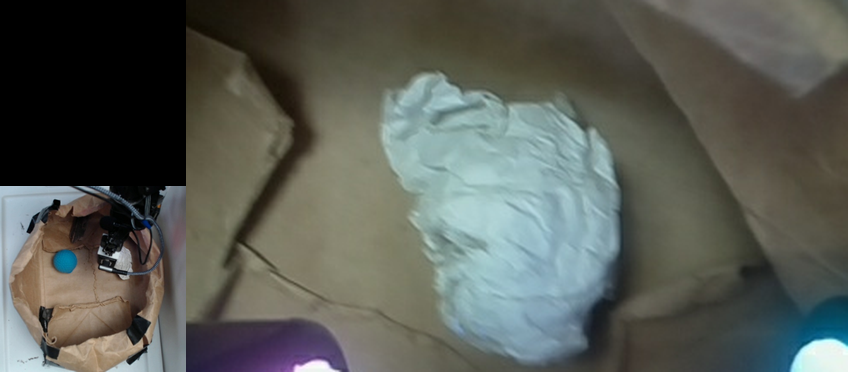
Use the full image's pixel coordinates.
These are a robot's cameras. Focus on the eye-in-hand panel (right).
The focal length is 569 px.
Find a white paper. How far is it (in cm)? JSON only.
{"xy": [509, 220], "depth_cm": 10.0}
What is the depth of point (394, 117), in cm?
12.4
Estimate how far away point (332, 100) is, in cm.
15.1
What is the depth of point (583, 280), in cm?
9.9
